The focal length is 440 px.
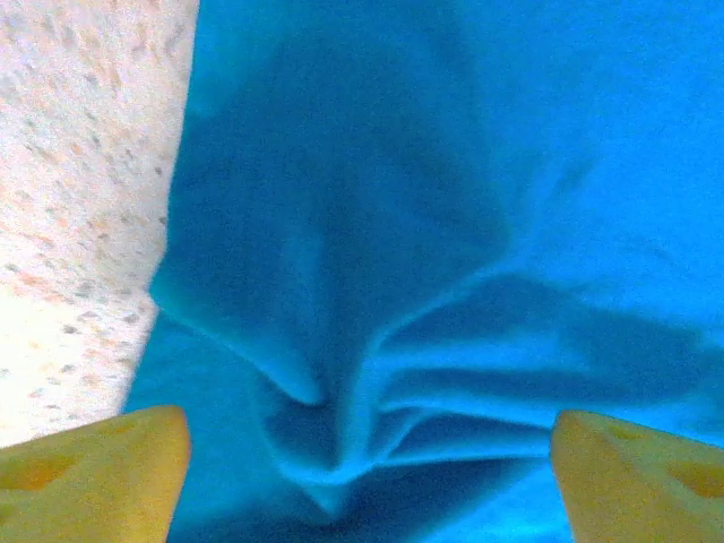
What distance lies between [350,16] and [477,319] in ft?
0.293

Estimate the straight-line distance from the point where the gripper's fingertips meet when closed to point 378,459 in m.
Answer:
0.039

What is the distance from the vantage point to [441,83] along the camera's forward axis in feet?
0.388

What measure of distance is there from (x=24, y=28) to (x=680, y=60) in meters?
0.173

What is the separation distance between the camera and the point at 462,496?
14.2 centimetres

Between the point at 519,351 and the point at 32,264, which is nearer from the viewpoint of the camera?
the point at 32,264

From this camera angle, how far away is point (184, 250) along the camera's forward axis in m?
0.114

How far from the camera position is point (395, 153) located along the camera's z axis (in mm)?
119

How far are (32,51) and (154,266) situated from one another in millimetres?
58

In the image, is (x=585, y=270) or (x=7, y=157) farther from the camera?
(x=585, y=270)

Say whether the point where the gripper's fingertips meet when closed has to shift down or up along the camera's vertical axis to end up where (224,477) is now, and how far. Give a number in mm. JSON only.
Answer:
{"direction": "down", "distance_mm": 27}

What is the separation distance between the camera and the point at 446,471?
140mm

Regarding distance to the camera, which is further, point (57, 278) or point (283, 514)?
point (283, 514)

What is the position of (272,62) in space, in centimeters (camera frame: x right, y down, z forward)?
(-2.3, -5.3, 11.1)

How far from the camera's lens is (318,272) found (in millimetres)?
122

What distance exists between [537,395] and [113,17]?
6.16 inches

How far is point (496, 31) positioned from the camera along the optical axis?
0.386ft

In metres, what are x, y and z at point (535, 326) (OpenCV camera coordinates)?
(0.053, 0.017, 0.133)

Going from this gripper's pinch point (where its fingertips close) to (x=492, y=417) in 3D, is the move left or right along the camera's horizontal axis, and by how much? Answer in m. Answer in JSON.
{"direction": "right", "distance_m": 0.039}

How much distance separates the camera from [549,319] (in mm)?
135

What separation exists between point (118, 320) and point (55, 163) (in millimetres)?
43

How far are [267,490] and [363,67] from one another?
0.409 ft

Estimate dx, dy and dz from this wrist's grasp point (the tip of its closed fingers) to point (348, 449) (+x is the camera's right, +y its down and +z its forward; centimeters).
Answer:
(-0.5, 1.6, 3.0)

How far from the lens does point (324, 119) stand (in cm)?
11.5

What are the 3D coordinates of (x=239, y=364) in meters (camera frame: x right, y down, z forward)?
(-0.035, 0.026, 0.124)
